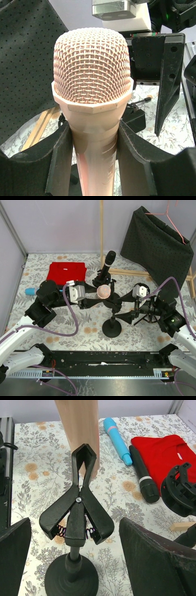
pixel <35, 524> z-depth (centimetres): 42
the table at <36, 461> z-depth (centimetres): 55
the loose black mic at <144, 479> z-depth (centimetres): 51
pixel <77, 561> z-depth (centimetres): 24
